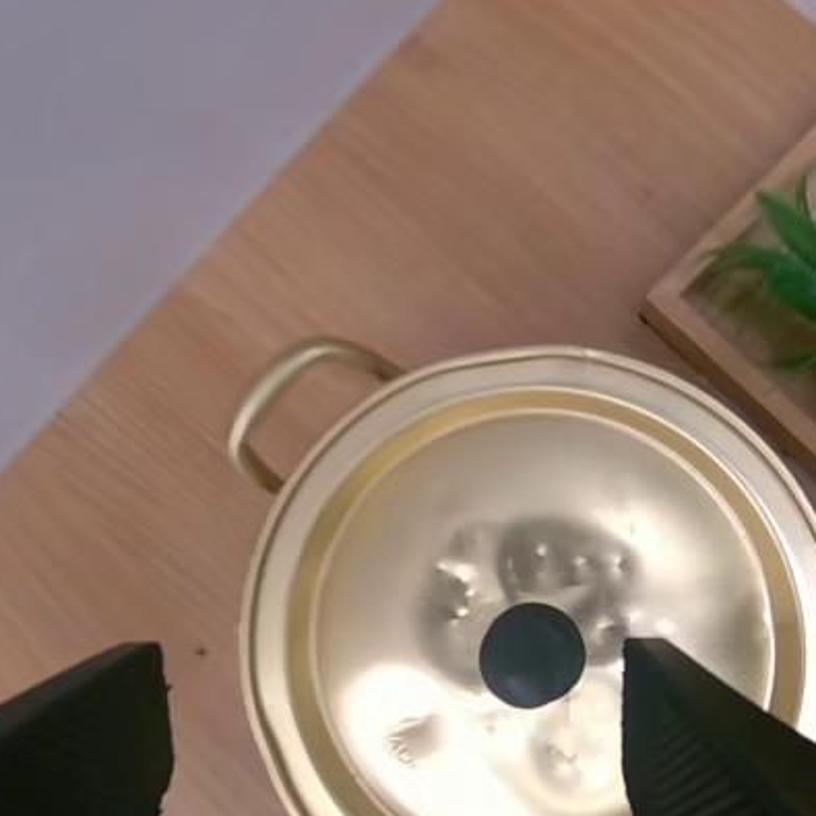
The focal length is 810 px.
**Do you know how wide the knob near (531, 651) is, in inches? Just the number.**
1.0

